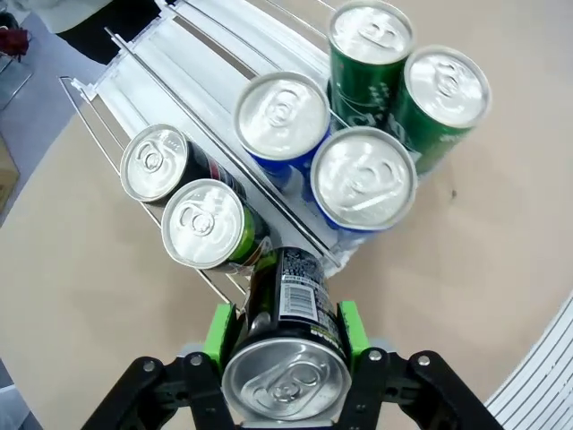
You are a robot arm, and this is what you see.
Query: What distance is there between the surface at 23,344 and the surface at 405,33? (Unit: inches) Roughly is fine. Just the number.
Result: 22
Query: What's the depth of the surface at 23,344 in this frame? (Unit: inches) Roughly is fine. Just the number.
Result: 13
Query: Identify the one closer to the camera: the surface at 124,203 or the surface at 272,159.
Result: surface at 272,159
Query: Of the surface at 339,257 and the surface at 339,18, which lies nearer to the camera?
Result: surface at 339,18
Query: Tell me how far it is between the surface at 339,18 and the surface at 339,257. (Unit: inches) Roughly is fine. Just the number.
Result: 8
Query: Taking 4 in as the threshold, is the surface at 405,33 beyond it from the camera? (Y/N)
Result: Y
